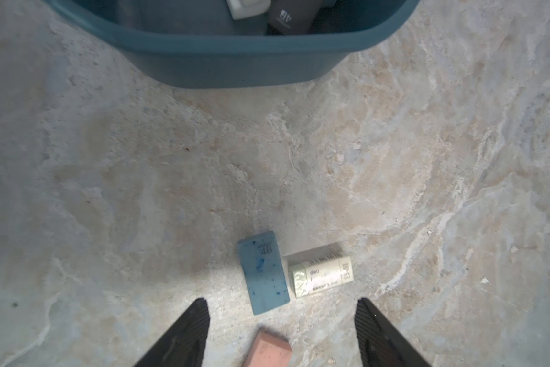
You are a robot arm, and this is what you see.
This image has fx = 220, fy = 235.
**With the white eraser near (x=320, y=271) held fixed, is a leftward move what the gripper needs to line up with it? True or false?**
false

**Right or left — which way should the gripper go to back away from the blue eraser near (x=262, y=271)?**
right

